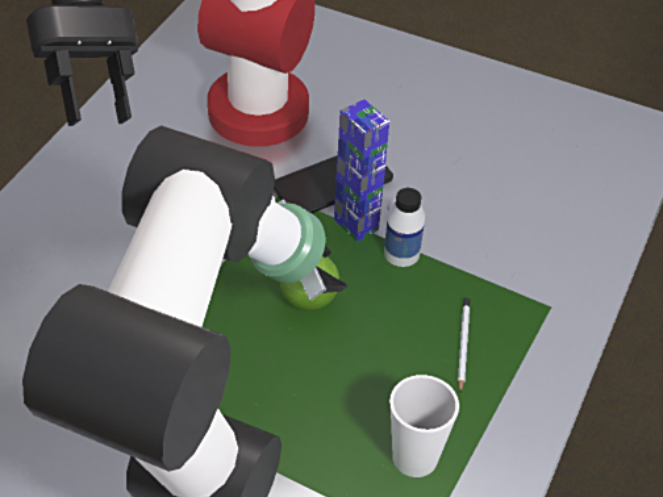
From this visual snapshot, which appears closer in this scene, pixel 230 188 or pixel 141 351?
pixel 141 351

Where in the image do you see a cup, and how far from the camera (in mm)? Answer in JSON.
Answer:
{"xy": [424, 412], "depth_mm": 1185}

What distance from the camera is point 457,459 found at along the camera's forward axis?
120.5cm

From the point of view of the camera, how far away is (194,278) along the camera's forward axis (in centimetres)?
82.3

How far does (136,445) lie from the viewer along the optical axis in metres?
0.709

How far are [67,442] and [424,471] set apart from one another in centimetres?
38.5

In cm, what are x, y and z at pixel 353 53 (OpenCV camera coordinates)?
(3.2, -29.1, 167.4)

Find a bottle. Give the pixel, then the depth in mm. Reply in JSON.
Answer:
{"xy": [404, 229], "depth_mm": 1340}

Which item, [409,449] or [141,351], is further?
[409,449]

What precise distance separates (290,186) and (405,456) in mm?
448

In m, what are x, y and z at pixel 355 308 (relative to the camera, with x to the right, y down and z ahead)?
(0.029, 0.072, 1.342)

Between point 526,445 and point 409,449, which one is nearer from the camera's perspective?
point 409,449

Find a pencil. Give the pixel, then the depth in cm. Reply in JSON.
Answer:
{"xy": [463, 343], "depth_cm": 130.3}

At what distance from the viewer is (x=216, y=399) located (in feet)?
2.532

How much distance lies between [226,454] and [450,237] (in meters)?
0.607

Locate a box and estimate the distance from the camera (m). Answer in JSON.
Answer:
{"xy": [361, 168], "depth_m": 1.323}

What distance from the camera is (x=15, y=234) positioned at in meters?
1.404

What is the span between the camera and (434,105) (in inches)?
62.95

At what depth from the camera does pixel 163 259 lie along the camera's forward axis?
819 mm

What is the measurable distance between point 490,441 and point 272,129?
1.738 feet

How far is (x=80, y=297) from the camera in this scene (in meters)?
0.736
